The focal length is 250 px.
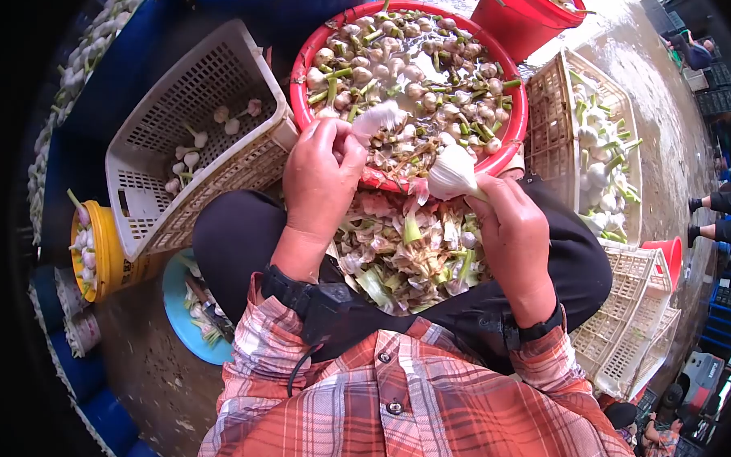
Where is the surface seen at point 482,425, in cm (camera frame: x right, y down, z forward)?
(8.1, 14.9, 12.7)

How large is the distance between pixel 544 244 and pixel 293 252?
250 millimetres

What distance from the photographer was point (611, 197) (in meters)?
0.377

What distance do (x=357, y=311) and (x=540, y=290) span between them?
26.3 cm

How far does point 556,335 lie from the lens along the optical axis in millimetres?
195

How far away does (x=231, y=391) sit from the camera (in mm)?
197

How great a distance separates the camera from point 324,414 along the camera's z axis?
0.551 feet

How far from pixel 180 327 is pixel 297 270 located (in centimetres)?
72.8

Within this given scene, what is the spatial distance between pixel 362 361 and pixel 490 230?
208mm

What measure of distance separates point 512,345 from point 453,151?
22.6 cm

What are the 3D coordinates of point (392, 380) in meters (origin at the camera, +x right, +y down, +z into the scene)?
(0.022, 0.142, 0.203)

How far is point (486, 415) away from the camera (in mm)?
141

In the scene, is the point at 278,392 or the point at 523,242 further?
the point at 278,392

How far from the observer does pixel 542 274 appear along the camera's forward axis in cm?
20.7

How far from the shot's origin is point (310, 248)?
0.233m

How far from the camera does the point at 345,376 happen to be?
0.774 ft

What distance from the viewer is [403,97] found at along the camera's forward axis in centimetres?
53.3

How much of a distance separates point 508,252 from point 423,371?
0.485 feet

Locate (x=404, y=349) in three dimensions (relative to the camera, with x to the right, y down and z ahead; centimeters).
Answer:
(4.3, 14.1, 26.4)
